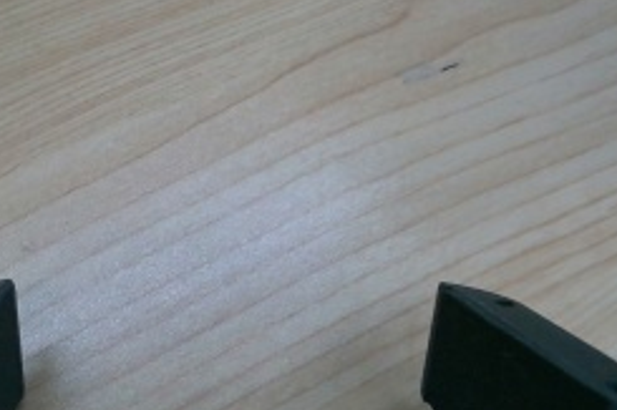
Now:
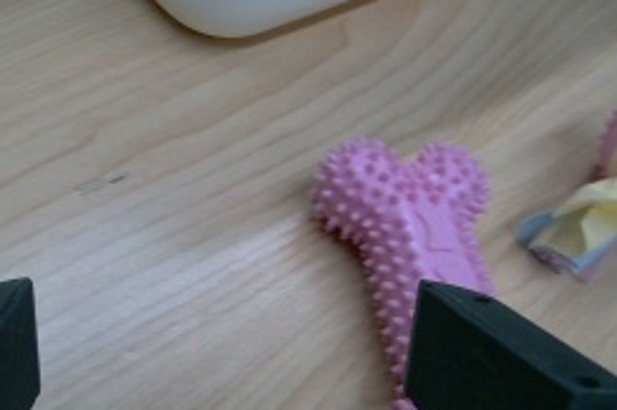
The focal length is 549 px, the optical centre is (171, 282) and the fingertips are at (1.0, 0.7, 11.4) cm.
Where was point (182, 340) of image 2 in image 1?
[572, 283]
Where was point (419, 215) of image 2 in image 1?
out of view
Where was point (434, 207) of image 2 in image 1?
out of view
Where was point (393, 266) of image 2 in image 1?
out of view
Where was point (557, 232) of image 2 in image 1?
out of view
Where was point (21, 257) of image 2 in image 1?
[335, 155]
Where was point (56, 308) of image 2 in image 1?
[391, 223]
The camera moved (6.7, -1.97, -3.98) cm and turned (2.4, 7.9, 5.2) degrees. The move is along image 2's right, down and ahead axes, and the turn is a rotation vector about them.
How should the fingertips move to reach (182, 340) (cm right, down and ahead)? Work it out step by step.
Match in image 1: (572, 283)
Lens distortion: small
Corrected for the turn = (572, 283) rotated by (-2.4, -7.9, -5.2) degrees = (465, 275)
Parallax in x = 465 − 182 = 283 px
Pixels from centre = 465 − 171 = 294 px
Depth = (focal length × move right − pixels from centre × move ahead) / parallax = (549 × 6.7 − 294 × (-3.98)) / 283 = (3678.3 − (-1170.12)) / 283 = 4848.42 / 283 = 17.1 cm
Right of the camera = (x − centre x) × depth / focal length = (182 − 171) × 17.1 / 549 = 0.3 cm
Down from the camera = (y − centre y) × depth / focal length = (340 − 282) × 17.1 / 549 = 1.8 cm
Offset = (right, down, depth) − fingertips = (0.3, 1.8, 17.1) − (1.0, 0.7, 11.4) = (-0.7, 1.1, 5.7) cm
If I closed now, would that point be between the fingertips? no
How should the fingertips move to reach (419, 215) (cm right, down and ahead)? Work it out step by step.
Match in image 1: out of view, so can't triangulate
Depth ≈ 16.6 cm
Right of the camera = (x − centre x) × depth / focal length = (419 − 171) × 16.6 / 549 = 7.5 cm
Down from the camera = (y − centre y) × depth / focal length = (215 − 282) × 16.6 / 549 = -2.0 cm
Offset = (right, down, depth) − fingertips = (7.5, -2.0, 16.6) − (1.0, 0.7, 11.4) = (6.5, -2.7, 5.2) cm
If I closed now, would that point be between the fingertips? no
